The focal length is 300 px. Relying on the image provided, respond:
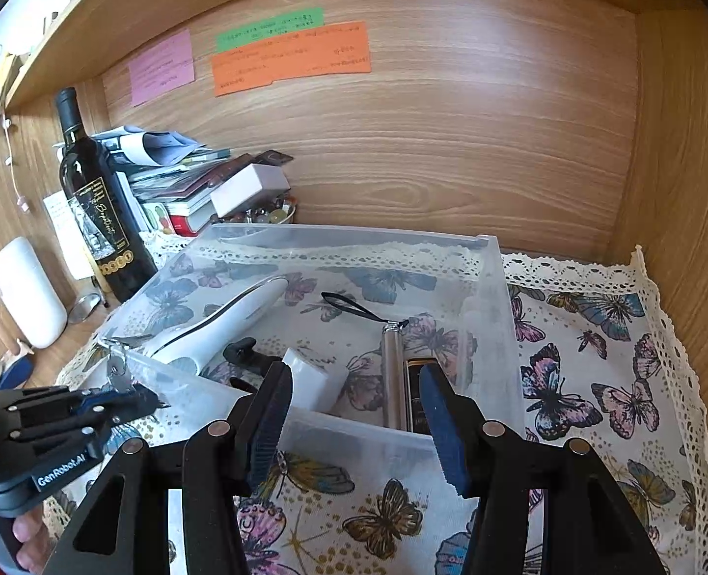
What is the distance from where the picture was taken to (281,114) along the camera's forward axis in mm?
318

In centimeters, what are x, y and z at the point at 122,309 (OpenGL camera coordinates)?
(-27.7, -2.3, -28.6)

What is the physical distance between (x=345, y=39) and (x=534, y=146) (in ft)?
0.773

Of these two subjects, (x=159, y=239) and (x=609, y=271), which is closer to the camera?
(x=609, y=271)

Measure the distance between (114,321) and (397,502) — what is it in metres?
0.346

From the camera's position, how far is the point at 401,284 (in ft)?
0.940

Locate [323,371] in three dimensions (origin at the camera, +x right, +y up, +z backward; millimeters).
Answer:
(-17, -46, -161)

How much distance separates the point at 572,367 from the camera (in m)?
0.188

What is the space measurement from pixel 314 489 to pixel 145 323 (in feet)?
0.806

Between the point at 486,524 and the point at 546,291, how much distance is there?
0.274 metres

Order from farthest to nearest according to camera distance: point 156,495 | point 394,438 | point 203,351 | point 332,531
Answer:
point 203,351 → point 332,531 → point 394,438 → point 156,495

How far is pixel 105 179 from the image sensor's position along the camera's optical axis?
0.792 ft

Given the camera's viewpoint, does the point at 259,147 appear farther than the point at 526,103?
Yes

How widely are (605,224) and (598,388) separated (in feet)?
0.761

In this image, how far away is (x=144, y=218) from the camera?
0.305 metres

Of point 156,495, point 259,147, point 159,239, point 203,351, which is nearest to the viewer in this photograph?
point 156,495

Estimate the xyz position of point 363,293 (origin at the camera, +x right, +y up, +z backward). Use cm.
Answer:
(0.9, -0.6, -28.0)

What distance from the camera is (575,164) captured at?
25.6 cm

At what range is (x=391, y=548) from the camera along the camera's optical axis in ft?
0.375

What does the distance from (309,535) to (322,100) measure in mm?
391

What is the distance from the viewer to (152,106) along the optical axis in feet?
1.083

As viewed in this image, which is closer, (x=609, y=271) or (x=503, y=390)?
(x=503, y=390)

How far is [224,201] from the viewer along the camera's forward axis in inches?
12.65
